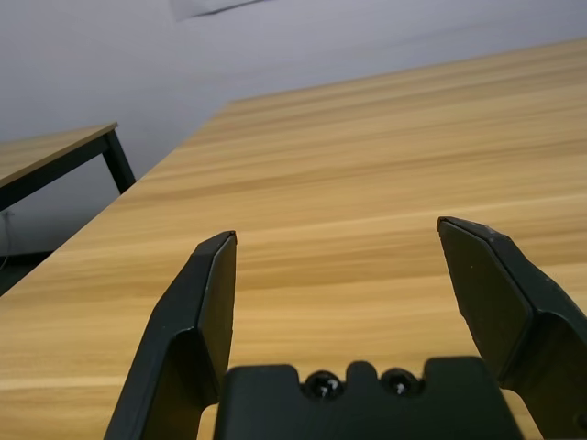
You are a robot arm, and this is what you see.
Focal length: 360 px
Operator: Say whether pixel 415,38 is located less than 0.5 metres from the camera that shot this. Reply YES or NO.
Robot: NO
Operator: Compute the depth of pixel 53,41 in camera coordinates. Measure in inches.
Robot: 43.0 inches
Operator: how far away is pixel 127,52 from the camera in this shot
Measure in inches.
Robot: 42.3 inches
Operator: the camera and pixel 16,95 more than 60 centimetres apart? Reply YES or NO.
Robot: YES
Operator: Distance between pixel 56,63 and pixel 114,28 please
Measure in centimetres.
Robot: 24.5 centimetres
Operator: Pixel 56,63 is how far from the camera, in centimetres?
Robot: 112.8 centimetres
